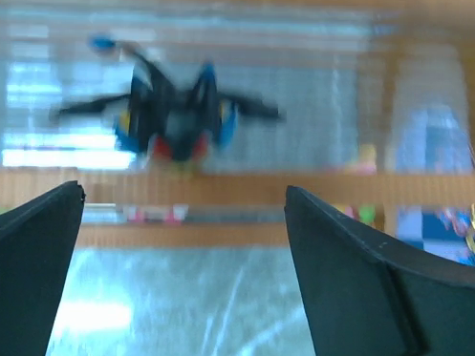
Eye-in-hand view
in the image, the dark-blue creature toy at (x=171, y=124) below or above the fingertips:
above
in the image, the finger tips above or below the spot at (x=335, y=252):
above
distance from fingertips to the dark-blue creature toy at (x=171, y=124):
0.032 metres
